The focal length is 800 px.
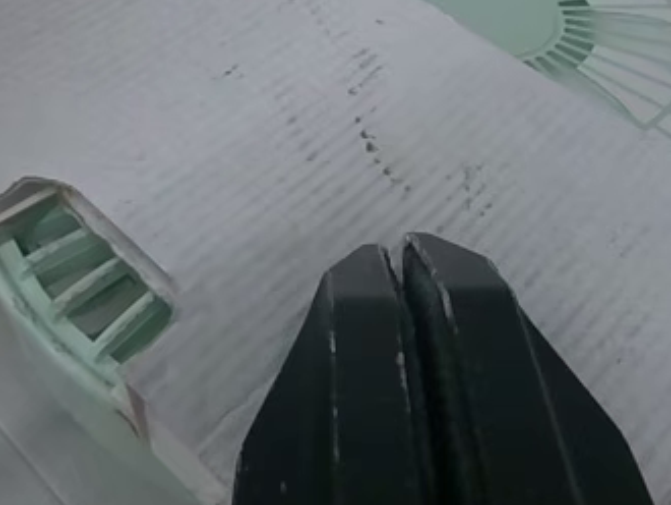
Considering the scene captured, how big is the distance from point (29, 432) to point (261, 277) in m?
0.10

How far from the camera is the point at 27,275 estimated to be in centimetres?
11.0

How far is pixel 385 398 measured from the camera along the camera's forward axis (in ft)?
0.22

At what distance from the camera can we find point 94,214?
108 millimetres

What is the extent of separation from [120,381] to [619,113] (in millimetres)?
89

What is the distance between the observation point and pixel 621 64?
0.14 metres

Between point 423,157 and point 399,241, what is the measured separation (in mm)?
17

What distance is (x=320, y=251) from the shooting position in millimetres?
108

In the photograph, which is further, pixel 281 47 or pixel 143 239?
pixel 281 47

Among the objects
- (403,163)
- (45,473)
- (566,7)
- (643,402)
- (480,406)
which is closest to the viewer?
(480,406)

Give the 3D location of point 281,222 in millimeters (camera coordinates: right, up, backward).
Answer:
(-8, 4, -110)

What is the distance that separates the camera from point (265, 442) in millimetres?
69

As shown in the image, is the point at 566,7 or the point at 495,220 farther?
the point at 566,7

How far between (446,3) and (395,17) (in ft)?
0.05

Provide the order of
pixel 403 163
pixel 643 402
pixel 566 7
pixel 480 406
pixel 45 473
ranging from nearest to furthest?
pixel 480 406, pixel 643 402, pixel 403 163, pixel 566 7, pixel 45 473

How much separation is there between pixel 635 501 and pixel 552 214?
5.5 centimetres

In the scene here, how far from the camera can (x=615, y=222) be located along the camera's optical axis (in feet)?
0.37

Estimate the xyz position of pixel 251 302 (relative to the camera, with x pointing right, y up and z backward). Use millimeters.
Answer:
(-11, -6, -102)

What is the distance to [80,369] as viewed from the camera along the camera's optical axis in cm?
10.3

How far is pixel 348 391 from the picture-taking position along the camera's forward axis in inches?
2.73

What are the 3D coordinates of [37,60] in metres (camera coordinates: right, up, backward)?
(-0.048, 0.031, -0.125)

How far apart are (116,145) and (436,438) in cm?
7.0

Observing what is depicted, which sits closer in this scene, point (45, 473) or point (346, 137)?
point (346, 137)
